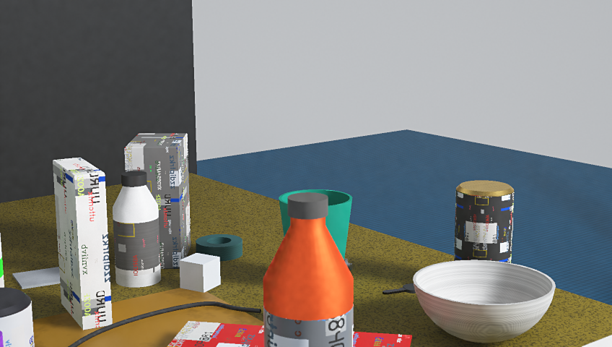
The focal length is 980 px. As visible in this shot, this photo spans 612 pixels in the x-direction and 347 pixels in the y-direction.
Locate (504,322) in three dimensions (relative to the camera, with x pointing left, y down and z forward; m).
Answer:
(-0.192, 0.144, 0.949)

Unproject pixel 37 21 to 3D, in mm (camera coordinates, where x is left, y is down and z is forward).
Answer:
(426, -241, 1559)

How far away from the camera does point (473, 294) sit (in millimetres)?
1069

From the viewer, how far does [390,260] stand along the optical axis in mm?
1261

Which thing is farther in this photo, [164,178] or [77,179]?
[164,178]

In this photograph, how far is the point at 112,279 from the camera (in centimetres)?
119.3

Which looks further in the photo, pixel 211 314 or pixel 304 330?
pixel 211 314

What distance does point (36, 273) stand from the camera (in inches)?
47.52

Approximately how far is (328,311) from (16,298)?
0.812ft

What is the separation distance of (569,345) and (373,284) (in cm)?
26.5

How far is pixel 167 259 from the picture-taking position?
4.031 feet

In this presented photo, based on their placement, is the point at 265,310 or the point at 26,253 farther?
the point at 26,253

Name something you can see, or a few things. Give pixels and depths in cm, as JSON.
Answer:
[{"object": "bowl", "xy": [483, 289], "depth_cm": 107.1}, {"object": "box", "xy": [83, 241], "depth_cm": 100.8}, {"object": "can", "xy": [483, 221], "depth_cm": 110.8}]

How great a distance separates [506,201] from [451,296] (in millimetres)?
131

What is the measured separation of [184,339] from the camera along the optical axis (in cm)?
95.9

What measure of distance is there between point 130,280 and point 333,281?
1.662 ft

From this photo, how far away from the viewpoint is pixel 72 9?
62.68 inches

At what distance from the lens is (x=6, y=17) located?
1.53 m
